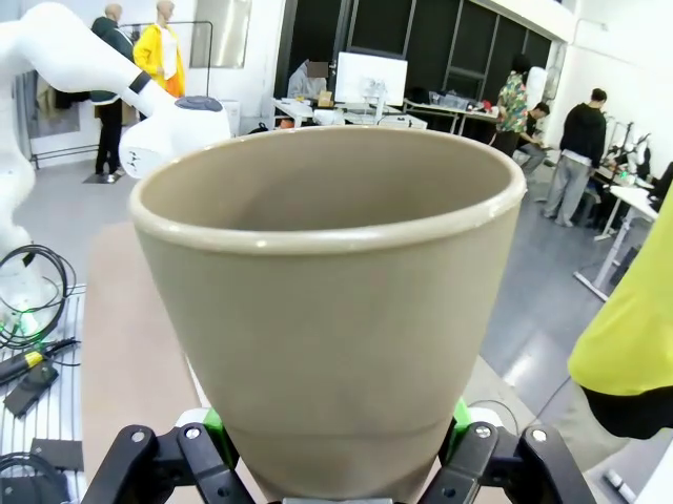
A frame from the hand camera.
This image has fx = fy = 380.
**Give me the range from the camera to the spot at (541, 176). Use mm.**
5310

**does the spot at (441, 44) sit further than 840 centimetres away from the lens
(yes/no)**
No.

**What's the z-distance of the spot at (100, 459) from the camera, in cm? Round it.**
41

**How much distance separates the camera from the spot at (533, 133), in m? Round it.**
5.13

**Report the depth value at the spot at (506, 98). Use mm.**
3250

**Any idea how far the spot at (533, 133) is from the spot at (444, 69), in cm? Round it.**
175

